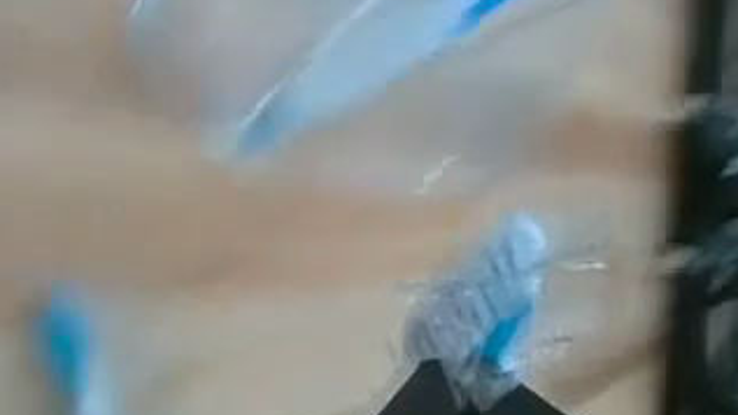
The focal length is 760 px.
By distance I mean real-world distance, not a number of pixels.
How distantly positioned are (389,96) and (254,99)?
0.063 metres

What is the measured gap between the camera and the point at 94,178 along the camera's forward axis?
0.565ft

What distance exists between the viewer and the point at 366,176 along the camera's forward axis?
250 mm

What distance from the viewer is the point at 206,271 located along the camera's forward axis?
199mm

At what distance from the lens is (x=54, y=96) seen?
16.4 centimetres

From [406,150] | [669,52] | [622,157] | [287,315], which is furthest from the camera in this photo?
[669,52]

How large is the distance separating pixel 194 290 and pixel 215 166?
0.107ft

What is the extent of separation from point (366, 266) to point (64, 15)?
0.125 m

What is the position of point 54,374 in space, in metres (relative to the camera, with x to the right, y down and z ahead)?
(-0.069, 0.037, 0.166)

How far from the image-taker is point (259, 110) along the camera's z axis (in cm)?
21.1

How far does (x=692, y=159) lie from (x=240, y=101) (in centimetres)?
42.4

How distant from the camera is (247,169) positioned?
0.686ft

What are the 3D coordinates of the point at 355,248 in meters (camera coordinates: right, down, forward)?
(-0.004, 0.014, 0.248)

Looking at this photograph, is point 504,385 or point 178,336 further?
point 178,336

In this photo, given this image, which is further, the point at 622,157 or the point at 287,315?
the point at 622,157

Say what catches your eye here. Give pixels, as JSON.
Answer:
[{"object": "slim clear-and-blue toothbrush", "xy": [492, 308]}]

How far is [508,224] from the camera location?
33.4 cm

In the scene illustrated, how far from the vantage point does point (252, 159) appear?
0.688 feet
